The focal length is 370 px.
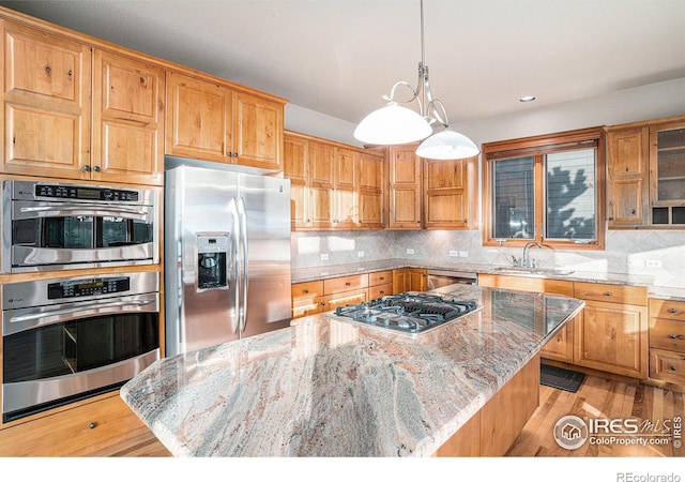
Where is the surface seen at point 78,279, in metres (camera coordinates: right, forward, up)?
(-1.53, 2.16, -0.22)

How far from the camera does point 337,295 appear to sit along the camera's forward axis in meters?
3.77

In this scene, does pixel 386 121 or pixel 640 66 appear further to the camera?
pixel 640 66

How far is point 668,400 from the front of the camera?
289 cm

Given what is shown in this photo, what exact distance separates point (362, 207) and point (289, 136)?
1.27 meters

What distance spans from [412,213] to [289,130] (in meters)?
1.86

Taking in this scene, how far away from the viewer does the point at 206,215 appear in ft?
8.46

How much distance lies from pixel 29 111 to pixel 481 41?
2861 millimetres

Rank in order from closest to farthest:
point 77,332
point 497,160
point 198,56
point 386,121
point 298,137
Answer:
point 386,121, point 77,332, point 198,56, point 298,137, point 497,160

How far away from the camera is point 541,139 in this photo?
4.16 metres

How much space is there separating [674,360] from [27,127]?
15.6ft

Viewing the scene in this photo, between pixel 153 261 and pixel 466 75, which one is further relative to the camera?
pixel 466 75

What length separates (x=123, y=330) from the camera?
234 centimetres

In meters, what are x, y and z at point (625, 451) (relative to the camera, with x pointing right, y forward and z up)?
(1.73, 2.28, -1.28)

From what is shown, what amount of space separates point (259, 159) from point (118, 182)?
43.6 inches

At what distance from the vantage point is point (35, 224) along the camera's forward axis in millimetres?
2027

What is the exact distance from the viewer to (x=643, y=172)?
10.8 feet

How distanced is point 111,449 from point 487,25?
11.8 ft

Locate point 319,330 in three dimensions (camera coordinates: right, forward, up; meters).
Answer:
(-0.10, 1.66, -0.40)

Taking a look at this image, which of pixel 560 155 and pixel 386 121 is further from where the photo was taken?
pixel 560 155

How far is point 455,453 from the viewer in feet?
4.60

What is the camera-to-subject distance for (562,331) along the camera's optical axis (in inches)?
139

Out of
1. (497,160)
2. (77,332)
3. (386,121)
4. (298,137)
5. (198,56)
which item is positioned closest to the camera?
(386,121)
